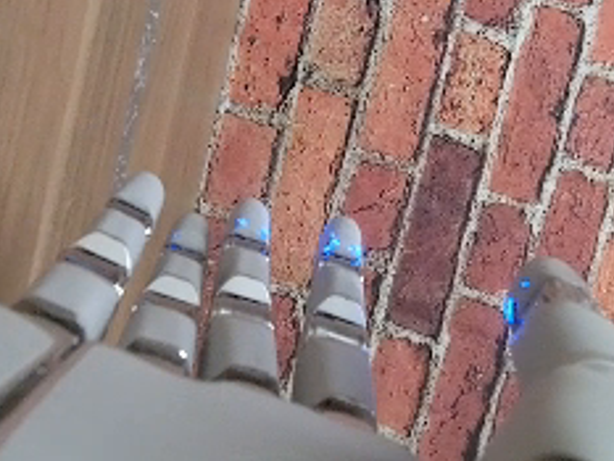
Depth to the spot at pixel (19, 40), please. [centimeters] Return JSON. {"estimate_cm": 19.6}
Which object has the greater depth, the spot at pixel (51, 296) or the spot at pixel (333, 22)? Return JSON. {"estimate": "spot at pixel (333, 22)"}
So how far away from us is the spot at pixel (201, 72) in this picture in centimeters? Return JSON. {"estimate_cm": 47.2}
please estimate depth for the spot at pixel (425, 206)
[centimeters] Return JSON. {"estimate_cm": 59.5}
